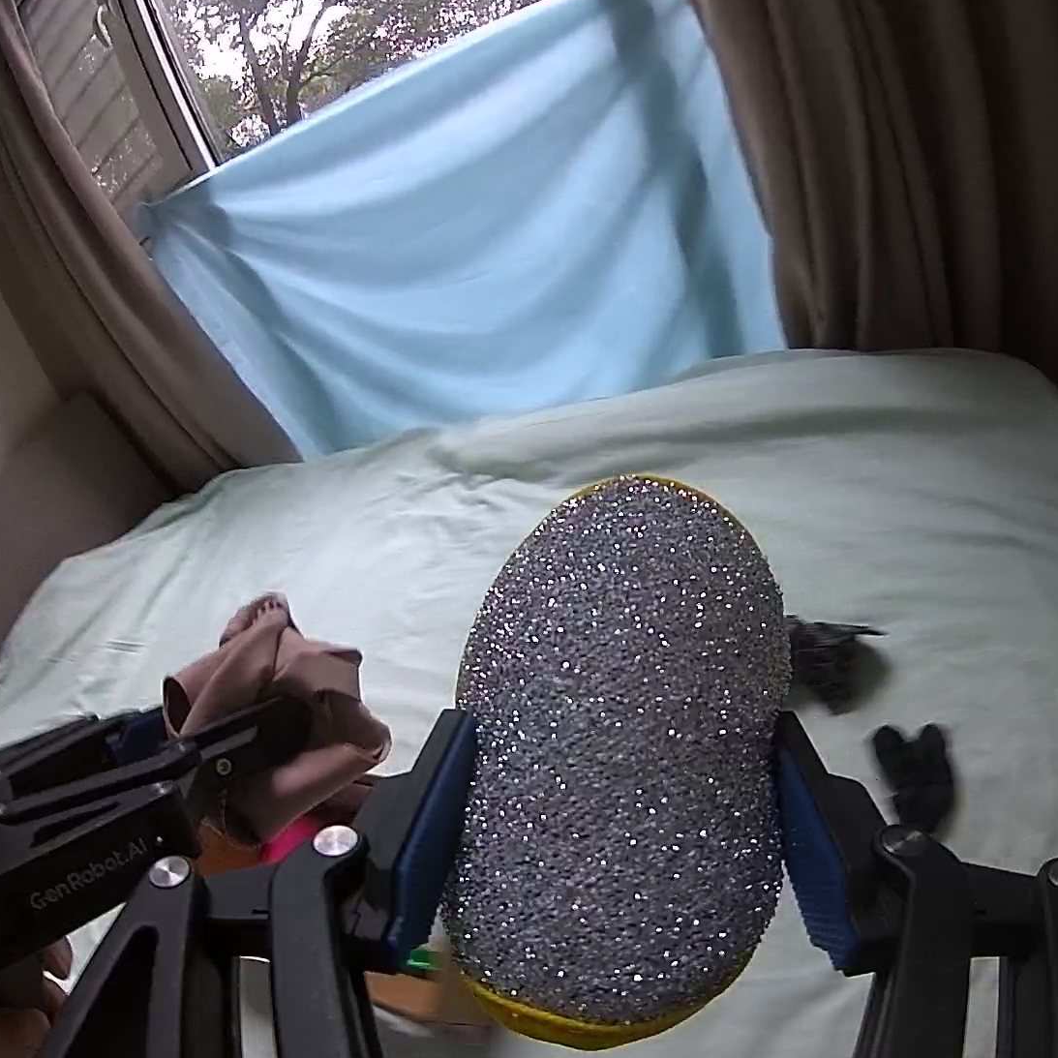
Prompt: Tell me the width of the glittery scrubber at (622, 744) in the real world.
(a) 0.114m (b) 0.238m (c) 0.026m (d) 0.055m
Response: d

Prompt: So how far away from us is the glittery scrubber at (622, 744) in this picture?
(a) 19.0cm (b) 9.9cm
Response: b

